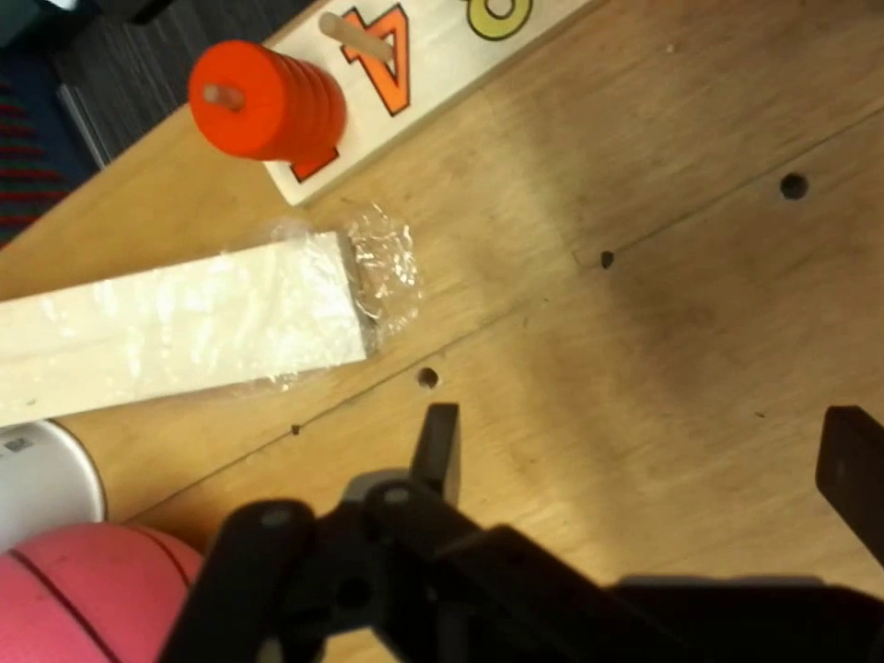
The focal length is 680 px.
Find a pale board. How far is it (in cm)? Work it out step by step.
Pixel: (243, 316)
Edge pixels: (123, 278), (148, 397)
Span in the image = √((148 - 123)² + (397 - 278)²) = 122 px
Physical span ≈ 5.1 cm
Depth = focal length · physical span / span in the image = 680 · 5.1 / 122 = 28.4 cm
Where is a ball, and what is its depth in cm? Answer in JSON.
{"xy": [75, 599], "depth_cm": 25.4}
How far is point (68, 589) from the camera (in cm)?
25.6
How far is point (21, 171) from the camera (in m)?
1.078
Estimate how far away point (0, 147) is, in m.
1.061
